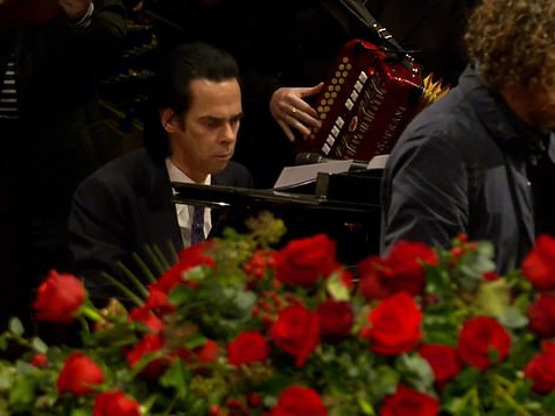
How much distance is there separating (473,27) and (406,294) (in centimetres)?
303

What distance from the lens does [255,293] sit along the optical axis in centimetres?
353

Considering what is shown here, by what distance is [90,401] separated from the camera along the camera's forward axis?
11.5ft

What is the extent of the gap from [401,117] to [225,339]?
466cm

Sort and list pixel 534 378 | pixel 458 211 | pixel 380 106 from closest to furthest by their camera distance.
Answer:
pixel 534 378, pixel 458 211, pixel 380 106

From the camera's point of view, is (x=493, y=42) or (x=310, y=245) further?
(x=493, y=42)

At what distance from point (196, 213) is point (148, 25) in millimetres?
2733

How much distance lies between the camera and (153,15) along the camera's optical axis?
939 centimetres

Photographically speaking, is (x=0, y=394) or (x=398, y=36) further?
(x=398, y=36)

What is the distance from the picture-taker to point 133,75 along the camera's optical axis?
1081 cm

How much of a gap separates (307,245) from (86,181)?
4.28 metres

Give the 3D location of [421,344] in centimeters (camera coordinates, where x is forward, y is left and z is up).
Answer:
(344, -16, -16)

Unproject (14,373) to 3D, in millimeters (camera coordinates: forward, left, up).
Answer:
(3624, 316, -199)

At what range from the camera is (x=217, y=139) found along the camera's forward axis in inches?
320

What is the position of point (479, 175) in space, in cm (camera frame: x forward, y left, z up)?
(621, -42, 7)

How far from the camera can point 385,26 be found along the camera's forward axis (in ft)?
30.3

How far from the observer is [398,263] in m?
3.53

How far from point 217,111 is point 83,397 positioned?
15.5ft

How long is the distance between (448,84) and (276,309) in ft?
18.6

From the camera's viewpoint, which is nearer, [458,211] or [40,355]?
[40,355]

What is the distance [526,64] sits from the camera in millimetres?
6095

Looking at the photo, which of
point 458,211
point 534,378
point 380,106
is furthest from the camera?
point 380,106

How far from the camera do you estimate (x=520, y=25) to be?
20.3 feet
